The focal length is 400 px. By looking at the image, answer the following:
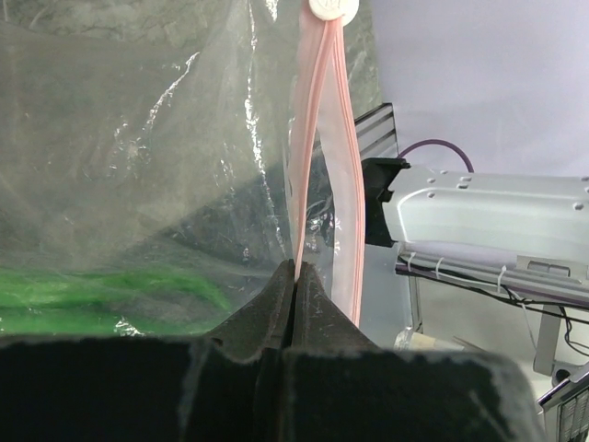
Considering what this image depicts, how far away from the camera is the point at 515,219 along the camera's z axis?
0.29 meters

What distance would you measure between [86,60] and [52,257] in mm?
144

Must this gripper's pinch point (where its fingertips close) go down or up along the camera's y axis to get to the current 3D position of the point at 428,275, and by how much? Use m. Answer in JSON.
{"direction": "down", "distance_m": 0.083}

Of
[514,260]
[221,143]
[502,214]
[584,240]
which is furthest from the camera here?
[514,260]

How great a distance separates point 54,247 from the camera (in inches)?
11.60

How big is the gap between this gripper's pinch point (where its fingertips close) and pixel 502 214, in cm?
22.0

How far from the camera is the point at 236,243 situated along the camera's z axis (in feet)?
1.39

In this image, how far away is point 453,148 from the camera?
62.0 cm

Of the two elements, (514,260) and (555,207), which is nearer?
(555,207)

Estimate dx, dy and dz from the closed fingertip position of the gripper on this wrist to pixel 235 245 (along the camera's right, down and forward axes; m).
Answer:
(-0.064, 0.007, 0.273)

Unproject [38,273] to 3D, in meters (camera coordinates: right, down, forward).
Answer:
(-0.179, 0.036, 0.286)

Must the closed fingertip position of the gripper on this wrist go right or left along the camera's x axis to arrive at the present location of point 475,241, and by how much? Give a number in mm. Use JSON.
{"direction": "right", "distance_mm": 151}

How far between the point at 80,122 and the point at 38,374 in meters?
0.31

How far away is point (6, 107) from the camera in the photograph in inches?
10.37

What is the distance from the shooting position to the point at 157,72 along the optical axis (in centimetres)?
33.9

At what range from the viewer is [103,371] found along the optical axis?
0.108ft

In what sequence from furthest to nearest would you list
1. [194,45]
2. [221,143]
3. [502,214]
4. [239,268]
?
[239,268] > [221,143] > [194,45] > [502,214]

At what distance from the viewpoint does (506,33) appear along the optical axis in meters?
0.50

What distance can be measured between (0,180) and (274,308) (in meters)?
0.26

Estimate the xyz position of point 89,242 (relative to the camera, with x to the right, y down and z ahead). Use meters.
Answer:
(-0.157, 0.017, 0.313)

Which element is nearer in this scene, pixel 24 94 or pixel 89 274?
pixel 24 94

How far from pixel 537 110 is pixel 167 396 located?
616mm

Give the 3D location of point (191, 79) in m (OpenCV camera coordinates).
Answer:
(-0.092, -0.127, 0.364)

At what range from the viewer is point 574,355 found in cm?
65.0

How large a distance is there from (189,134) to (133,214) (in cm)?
8.8

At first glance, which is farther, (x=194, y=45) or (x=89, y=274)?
(x=194, y=45)

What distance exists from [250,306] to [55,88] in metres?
0.27
